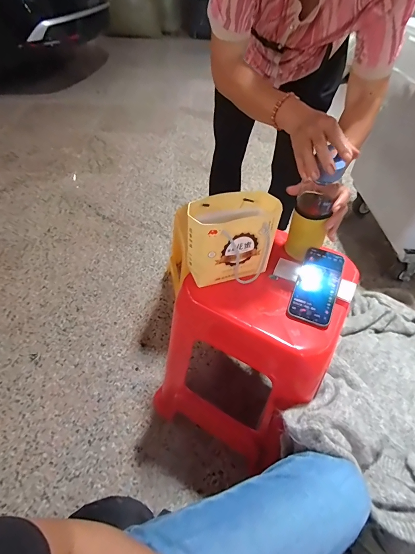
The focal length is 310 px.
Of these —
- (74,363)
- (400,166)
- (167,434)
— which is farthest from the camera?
(400,166)

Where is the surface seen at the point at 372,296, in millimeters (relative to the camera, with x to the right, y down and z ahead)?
(561, 65, 1060)

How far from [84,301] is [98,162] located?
3.307 ft

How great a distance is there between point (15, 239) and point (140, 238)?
1.737 feet

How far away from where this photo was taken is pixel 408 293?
106.8cm

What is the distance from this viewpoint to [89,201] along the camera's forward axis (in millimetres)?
1574

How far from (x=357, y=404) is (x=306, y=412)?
0.114 metres

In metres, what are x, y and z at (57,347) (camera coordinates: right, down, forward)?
(-0.485, 0.229, 1.011)

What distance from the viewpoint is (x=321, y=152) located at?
1.630 feet

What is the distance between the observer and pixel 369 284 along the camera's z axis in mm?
1265

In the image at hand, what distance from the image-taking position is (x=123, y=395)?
925mm

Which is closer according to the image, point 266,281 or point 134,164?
point 266,281

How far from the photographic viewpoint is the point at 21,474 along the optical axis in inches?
30.27

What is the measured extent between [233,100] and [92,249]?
0.917 meters

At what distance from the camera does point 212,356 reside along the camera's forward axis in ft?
3.410

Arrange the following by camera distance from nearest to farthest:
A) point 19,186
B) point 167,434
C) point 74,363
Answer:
1. point 167,434
2. point 74,363
3. point 19,186

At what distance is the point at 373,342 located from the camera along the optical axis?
2.660 feet

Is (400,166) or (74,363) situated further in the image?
(400,166)

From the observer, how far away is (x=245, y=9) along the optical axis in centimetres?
57.3

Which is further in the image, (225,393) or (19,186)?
(19,186)

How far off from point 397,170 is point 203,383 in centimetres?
103.3

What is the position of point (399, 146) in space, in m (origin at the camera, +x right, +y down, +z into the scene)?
(0.697, -0.473, 1.134)

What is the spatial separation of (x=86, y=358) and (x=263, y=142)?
67.54 inches
